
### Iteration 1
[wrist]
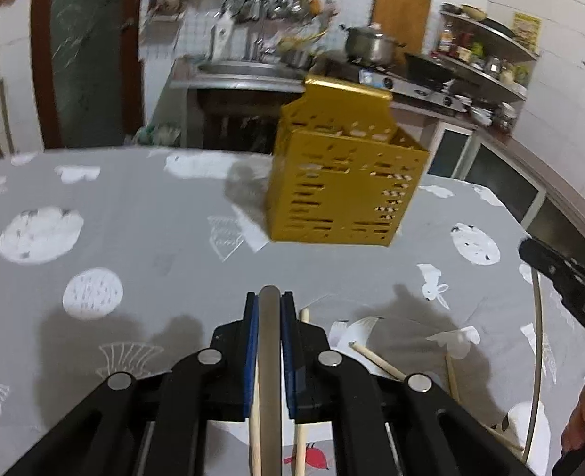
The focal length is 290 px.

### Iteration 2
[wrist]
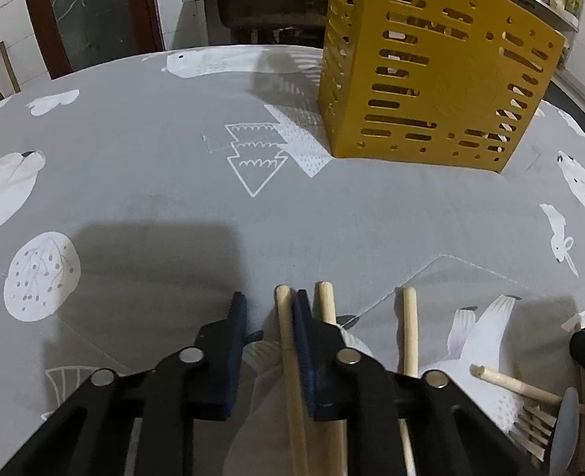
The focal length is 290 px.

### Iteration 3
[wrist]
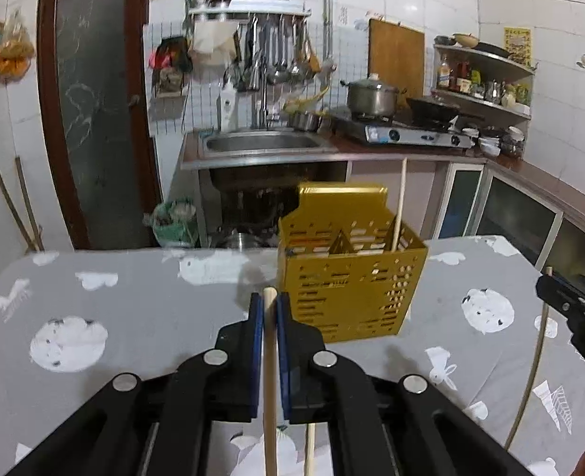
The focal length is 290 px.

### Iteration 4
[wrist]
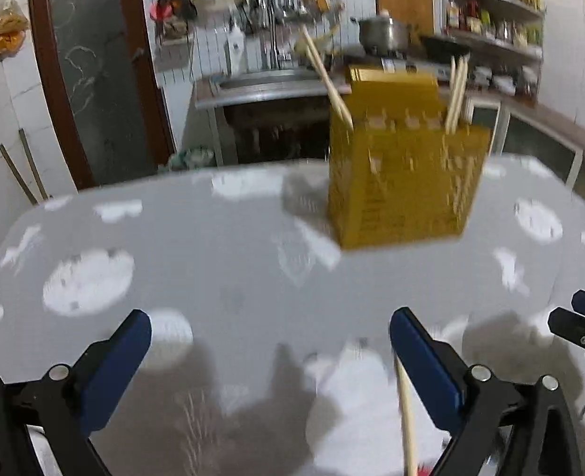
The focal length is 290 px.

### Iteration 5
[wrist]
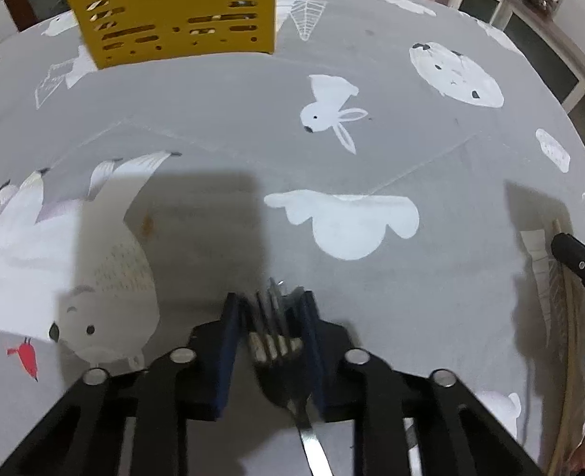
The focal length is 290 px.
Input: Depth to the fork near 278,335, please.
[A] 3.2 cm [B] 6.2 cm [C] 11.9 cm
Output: [C] 11.9 cm
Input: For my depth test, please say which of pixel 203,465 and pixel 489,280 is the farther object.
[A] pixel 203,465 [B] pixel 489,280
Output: [B] pixel 489,280
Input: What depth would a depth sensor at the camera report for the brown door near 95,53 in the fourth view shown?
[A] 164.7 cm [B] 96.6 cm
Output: [B] 96.6 cm
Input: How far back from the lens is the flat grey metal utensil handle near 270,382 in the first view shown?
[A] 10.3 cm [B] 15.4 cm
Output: [A] 10.3 cm
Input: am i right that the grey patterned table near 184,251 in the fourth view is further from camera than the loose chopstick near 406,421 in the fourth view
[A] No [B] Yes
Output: [B] Yes
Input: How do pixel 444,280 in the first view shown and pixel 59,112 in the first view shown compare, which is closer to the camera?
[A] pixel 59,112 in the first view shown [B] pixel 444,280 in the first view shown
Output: [B] pixel 444,280 in the first view shown
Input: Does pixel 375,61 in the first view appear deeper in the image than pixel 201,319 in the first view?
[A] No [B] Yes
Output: [B] Yes
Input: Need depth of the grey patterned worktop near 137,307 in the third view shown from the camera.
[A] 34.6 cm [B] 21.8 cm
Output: [A] 34.6 cm
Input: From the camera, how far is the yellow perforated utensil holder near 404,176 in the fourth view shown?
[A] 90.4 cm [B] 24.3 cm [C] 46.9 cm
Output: [B] 24.3 cm
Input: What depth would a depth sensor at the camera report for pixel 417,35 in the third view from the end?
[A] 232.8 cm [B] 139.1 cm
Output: [B] 139.1 cm
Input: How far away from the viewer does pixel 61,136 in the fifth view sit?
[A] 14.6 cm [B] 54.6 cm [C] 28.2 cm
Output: [A] 14.6 cm
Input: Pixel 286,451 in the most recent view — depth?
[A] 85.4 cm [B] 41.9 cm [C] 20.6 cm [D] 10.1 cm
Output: [D] 10.1 cm
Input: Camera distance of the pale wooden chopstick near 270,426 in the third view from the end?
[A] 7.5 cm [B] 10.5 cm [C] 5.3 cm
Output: [B] 10.5 cm
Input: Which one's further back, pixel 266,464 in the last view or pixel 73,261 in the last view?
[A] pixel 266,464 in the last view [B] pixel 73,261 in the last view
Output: [B] pixel 73,261 in the last view
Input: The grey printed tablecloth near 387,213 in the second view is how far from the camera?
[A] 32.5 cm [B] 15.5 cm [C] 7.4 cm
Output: [B] 15.5 cm
